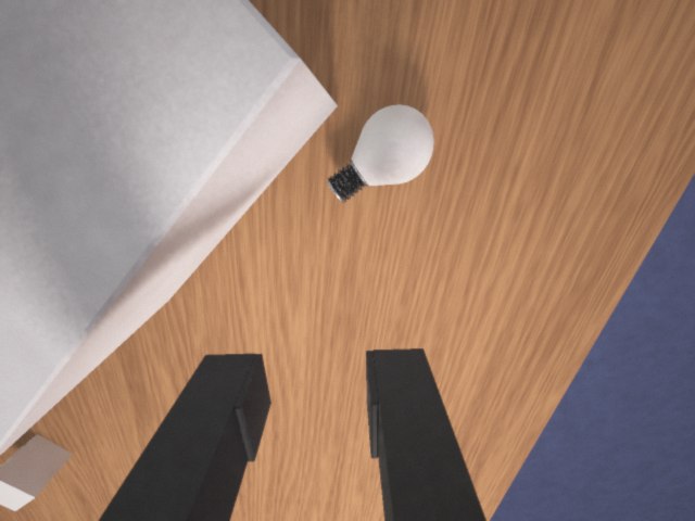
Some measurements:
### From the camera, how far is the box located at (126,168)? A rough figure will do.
42 mm

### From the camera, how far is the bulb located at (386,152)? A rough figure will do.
94 mm

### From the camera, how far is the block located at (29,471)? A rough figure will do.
187 mm

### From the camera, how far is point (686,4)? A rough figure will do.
97 mm

